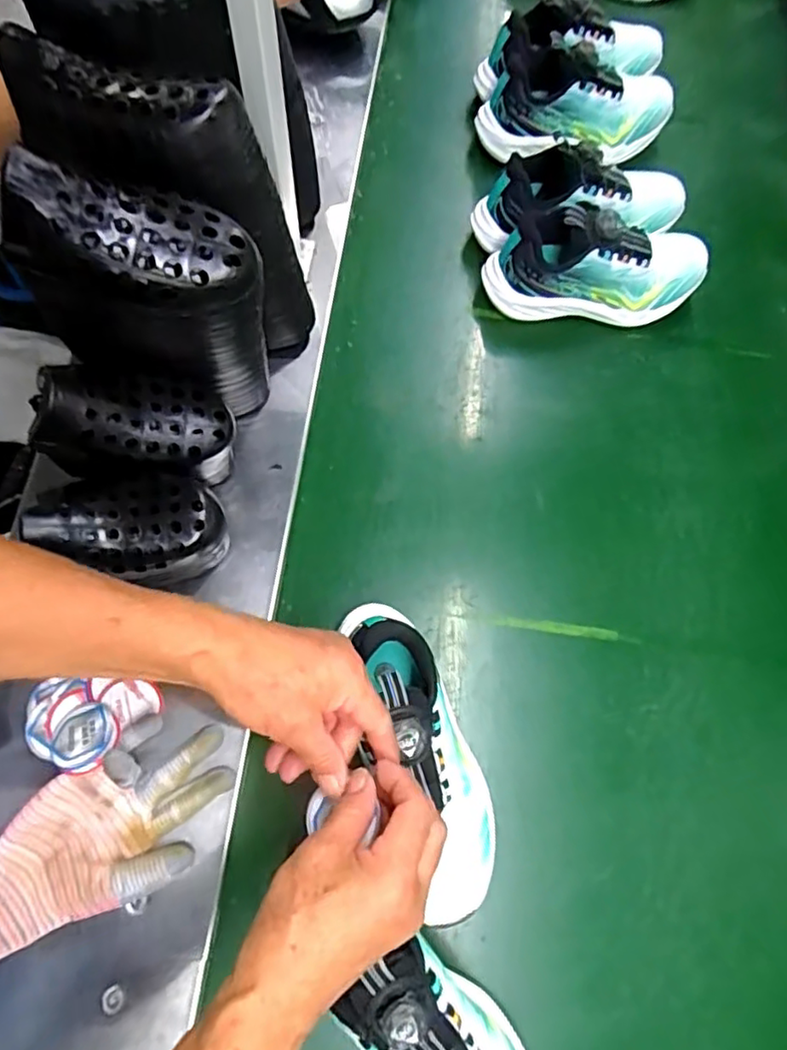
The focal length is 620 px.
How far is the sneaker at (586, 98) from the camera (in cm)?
70.5
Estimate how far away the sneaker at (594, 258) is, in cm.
63.7
